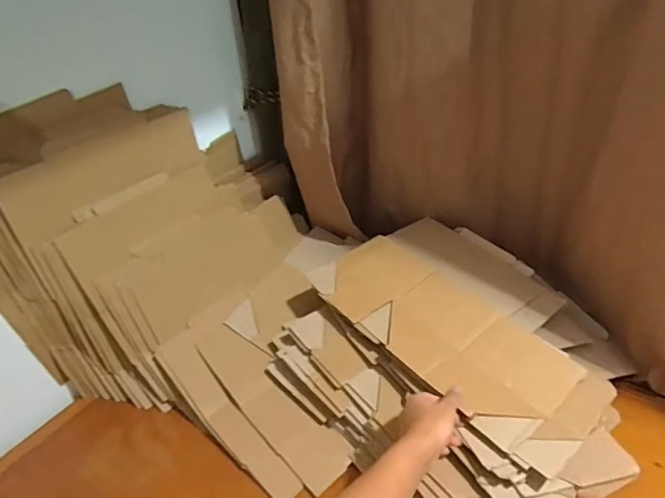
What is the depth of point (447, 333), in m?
0.701
